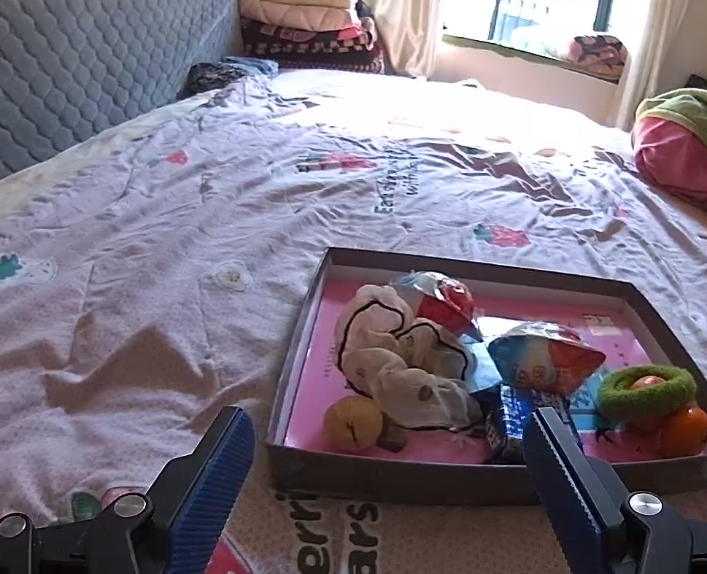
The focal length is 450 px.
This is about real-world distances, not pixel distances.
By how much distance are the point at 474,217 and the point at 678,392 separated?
358mm

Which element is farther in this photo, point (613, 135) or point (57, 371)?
point (613, 135)

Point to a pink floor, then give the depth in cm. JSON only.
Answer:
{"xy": [439, 447], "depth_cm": 24.7}

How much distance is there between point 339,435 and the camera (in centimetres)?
22.8

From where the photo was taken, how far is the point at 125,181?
0.528 m

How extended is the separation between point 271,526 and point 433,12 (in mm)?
2706

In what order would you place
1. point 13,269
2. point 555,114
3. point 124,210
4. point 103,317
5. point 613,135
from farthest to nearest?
point 555,114
point 613,135
point 124,210
point 13,269
point 103,317

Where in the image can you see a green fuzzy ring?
(648,388)

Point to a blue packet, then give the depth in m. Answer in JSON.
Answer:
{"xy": [506, 413], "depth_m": 0.230}

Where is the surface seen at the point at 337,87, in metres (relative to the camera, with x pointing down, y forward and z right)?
(-0.603, 1.275, -0.057)

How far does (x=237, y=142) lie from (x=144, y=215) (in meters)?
0.266

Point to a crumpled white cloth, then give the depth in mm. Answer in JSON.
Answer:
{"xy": [401, 357], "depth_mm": 256}

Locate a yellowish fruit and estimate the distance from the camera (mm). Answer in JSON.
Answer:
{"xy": [353, 422], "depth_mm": 228}

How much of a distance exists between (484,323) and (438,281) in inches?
3.03

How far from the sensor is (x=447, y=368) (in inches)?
10.62

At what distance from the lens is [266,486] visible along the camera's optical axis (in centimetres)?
22.1

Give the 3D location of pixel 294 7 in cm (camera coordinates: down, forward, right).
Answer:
(-114.9, 159.6, -26.7)

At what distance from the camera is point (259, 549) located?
0.183 metres

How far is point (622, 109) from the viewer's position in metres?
2.410

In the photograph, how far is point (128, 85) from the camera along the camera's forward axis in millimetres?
881

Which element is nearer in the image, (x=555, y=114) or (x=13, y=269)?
(x=13, y=269)

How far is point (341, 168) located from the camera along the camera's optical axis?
24.82 inches
